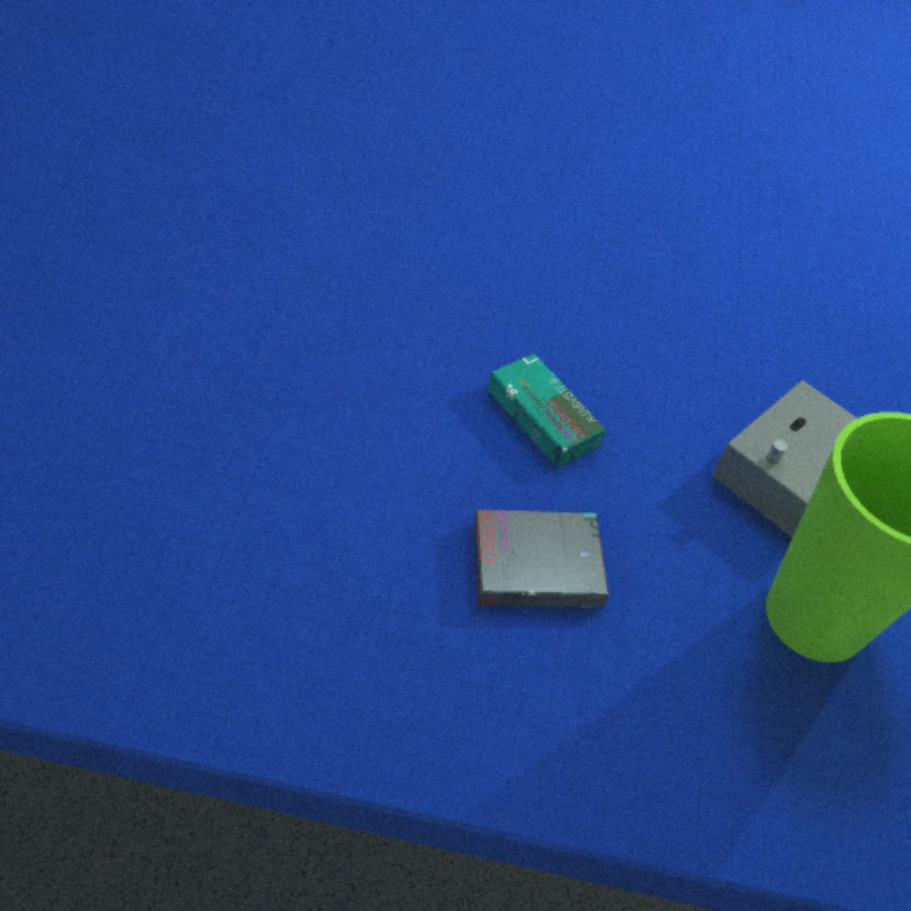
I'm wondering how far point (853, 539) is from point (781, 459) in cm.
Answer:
11.1
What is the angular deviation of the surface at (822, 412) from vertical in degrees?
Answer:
90
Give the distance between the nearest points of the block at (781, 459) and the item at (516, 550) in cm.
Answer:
7.3
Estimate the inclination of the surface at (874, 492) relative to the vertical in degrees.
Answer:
6
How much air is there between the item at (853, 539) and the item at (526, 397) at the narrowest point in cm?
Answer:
10.5
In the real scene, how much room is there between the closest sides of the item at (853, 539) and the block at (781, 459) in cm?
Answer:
1.4
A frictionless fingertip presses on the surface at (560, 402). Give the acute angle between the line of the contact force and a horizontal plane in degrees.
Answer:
90
